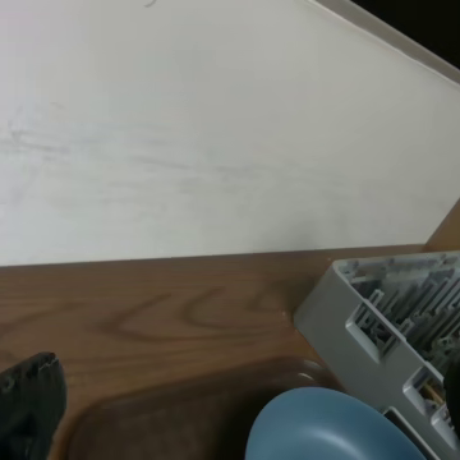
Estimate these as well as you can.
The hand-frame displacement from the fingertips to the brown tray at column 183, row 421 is 2.6 in left, 9.9 in down and 7.6 in forward.
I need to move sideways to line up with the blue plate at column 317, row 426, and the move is 2.4 in right.
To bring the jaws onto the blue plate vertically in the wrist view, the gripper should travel 11.1 in down.
